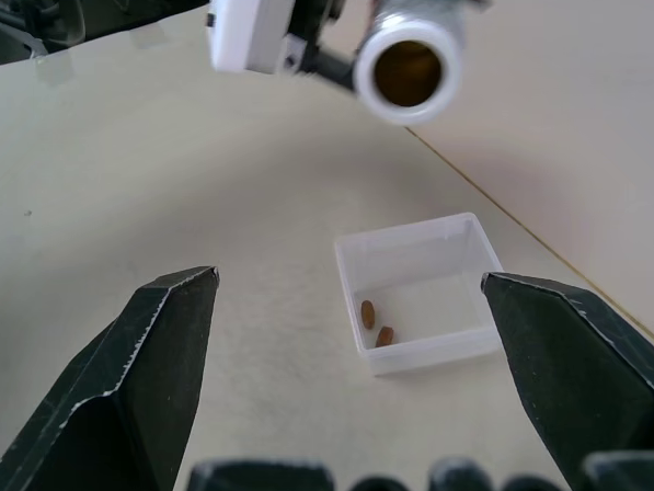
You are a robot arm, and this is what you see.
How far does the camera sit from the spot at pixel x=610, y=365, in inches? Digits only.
2.5

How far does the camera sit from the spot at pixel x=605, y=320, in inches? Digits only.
2.7

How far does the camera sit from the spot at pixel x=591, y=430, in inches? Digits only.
2.7

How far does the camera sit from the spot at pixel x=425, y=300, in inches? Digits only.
11.4

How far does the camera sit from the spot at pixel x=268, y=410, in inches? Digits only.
10.2

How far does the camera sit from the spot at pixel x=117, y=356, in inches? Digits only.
2.4

